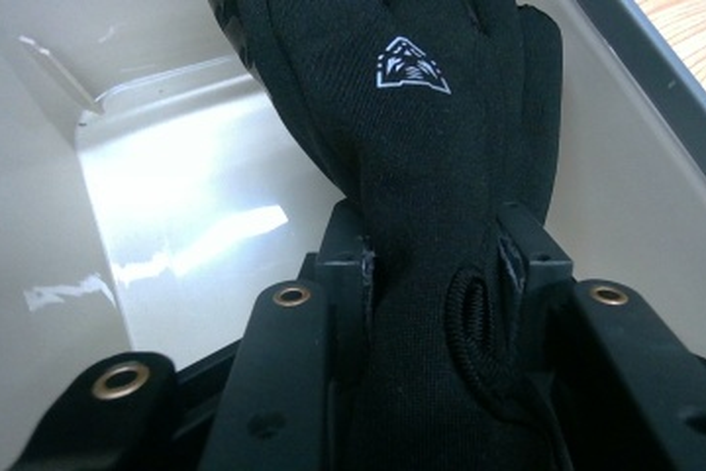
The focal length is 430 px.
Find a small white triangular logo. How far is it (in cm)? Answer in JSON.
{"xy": [406, 67], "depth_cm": 9.6}
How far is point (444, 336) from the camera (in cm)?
8.1
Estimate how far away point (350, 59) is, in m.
0.10
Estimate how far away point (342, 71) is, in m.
0.10
